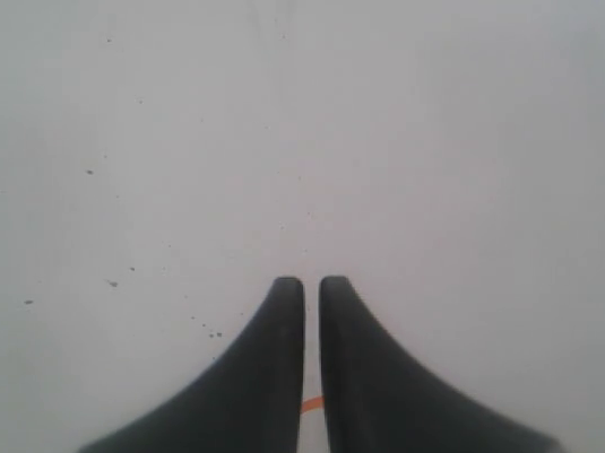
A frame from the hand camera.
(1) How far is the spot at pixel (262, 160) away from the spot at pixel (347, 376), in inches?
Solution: 19.6 inches
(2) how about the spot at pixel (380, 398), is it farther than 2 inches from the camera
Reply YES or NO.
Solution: YES.
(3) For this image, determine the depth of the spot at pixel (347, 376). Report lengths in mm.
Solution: The depth is 75 millimeters.
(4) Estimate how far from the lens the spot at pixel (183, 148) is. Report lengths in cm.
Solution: It's 55.6 centimeters away.
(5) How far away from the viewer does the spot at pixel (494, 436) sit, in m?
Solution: Depth: 0.056 meters.
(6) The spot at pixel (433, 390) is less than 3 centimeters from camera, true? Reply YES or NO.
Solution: NO.
